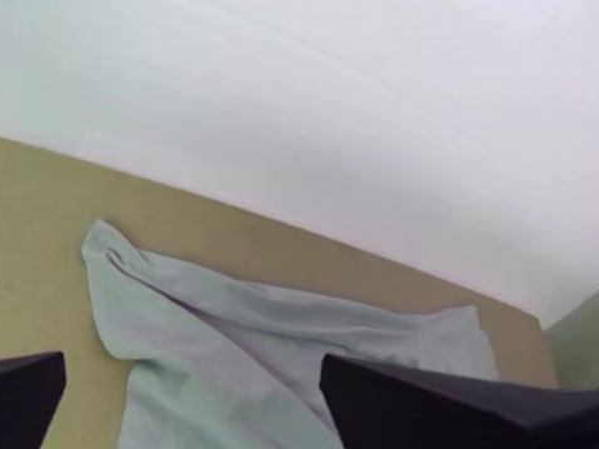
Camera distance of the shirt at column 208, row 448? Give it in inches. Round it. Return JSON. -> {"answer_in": 14}
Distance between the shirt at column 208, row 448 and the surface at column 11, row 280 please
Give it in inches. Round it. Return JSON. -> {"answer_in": 9}
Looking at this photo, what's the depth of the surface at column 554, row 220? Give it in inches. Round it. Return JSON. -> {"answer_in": 28}
